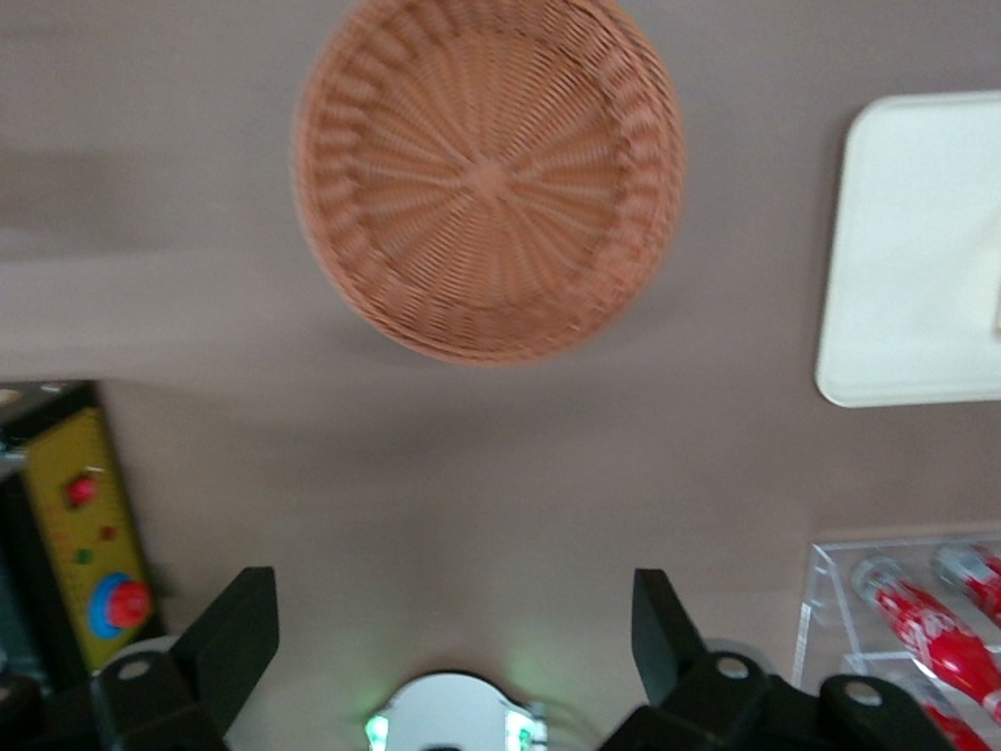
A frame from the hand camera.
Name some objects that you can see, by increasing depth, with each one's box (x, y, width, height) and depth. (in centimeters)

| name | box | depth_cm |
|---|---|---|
| round wicker basket | [296, 0, 387, 365] | 50.3 |
| yellow black control box | [0, 382, 163, 308] | 50.4 |
| red bottle | [852, 555, 149, 169] | 54.3 |
| white plastic tray | [816, 91, 185, 316] | 55.0 |
| clear plastic bin | [793, 534, 208, 217] | 66.4 |

